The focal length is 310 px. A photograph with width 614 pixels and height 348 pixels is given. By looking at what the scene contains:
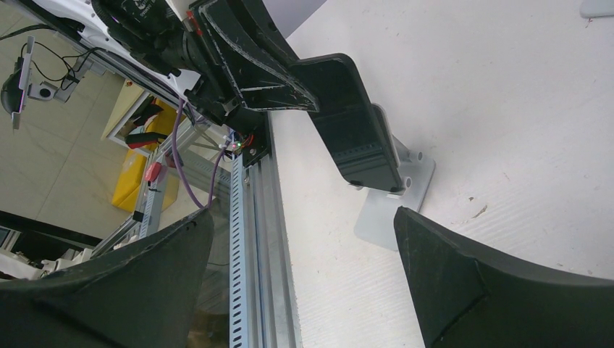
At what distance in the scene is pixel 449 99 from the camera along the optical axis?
0.377 metres

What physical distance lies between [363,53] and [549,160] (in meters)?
0.341

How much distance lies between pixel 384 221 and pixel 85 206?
284.1 cm

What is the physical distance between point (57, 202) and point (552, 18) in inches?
117.66

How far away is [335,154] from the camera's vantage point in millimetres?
305

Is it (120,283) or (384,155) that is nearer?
(120,283)

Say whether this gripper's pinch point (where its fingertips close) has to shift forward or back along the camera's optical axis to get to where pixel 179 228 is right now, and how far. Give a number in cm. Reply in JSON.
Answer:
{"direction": "back", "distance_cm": 3.8}

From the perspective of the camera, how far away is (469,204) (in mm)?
308

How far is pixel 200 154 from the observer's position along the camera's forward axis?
3.423 feet

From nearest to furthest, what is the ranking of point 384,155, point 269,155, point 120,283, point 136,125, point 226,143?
point 120,283 → point 384,155 → point 269,155 → point 226,143 → point 136,125

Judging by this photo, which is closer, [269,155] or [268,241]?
[268,241]

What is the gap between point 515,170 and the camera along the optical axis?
0.294 meters

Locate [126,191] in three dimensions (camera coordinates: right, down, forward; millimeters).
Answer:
(-1474, 116, 2527)

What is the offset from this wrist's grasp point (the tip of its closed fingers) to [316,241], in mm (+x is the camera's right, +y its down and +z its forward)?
(13, 67, 266)

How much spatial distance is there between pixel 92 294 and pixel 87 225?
2951mm

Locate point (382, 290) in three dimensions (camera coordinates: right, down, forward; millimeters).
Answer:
(79, 119, 327)

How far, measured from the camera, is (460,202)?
0.315 meters

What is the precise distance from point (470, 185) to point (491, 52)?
17.3cm

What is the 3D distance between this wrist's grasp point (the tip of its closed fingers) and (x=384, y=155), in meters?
0.155

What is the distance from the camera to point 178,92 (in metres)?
0.545

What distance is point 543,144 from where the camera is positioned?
0.944 feet

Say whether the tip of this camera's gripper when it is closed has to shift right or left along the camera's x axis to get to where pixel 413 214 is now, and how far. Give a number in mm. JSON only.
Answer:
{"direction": "right", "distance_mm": 44}

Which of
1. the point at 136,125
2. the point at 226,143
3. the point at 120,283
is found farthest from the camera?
the point at 136,125

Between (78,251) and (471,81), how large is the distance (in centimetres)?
286.1

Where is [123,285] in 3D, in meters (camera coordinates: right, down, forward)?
(-0.045, 0.026, 0.076)

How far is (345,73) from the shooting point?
0.235 m
